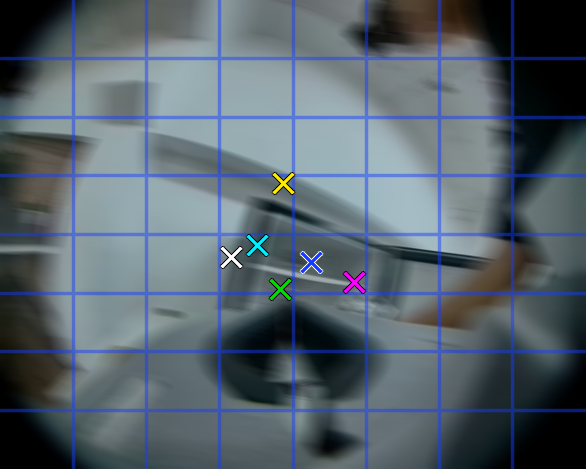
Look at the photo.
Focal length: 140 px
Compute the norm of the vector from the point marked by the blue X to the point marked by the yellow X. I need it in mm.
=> 404
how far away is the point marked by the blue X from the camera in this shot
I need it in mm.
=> 540
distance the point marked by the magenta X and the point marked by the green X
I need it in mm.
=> 266
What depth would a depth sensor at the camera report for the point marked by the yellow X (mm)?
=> 666
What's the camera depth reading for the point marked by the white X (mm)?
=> 612
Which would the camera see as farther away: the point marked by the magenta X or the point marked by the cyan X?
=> point marked by the magenta X
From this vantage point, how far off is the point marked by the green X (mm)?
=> 490
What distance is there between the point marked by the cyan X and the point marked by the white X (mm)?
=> 419
